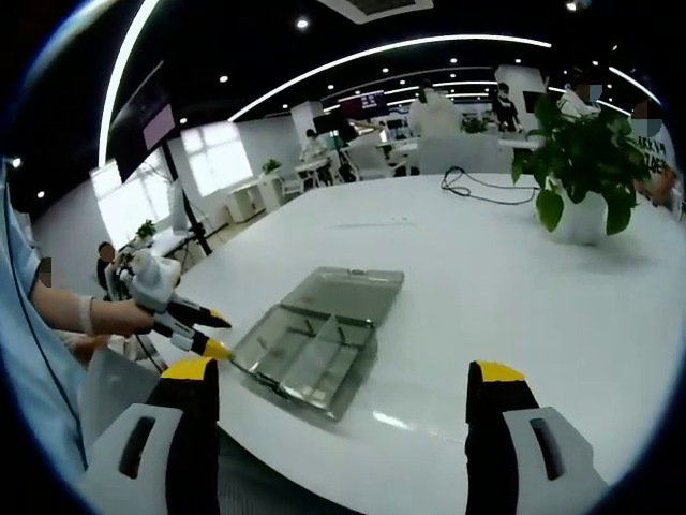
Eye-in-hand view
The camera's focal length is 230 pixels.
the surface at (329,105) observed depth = 498.9 cm
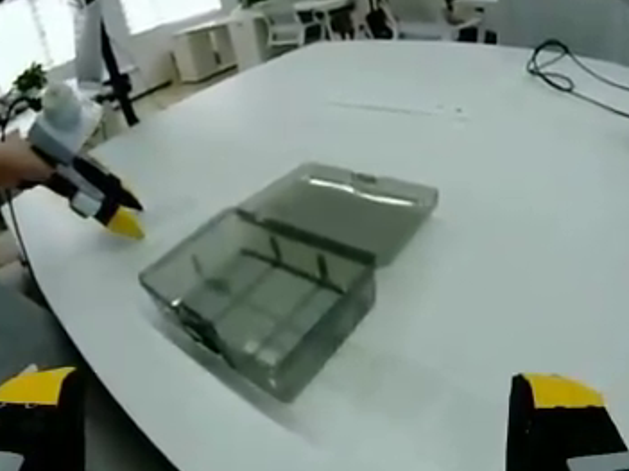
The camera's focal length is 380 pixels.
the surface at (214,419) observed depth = 23.4 cm
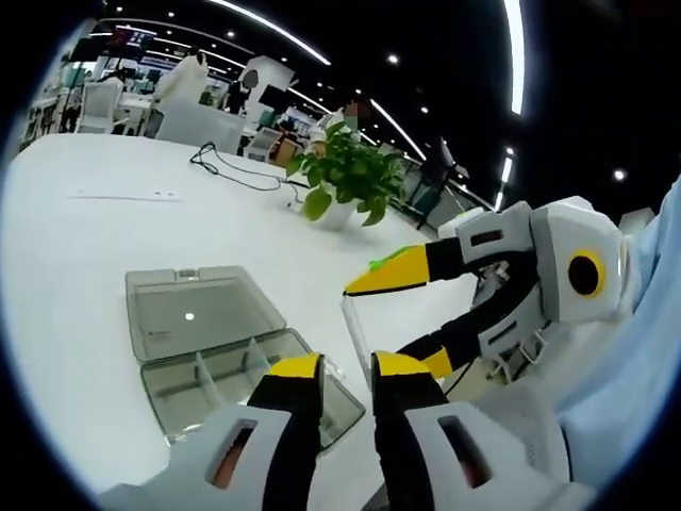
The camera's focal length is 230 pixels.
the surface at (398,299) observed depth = 51.6 cm
